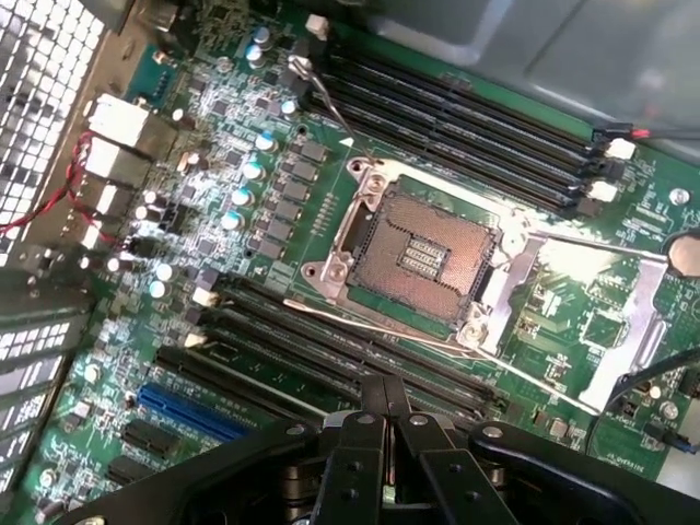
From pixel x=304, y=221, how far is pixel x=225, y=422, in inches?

~4.2 inches

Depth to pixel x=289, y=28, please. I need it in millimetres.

~215 millimetres

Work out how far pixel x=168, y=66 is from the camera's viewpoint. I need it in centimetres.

~21.7 centimetres

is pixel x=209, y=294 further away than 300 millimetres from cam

No

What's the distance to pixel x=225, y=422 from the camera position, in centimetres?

~21.1 centimetres

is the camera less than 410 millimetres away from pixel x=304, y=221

Yes

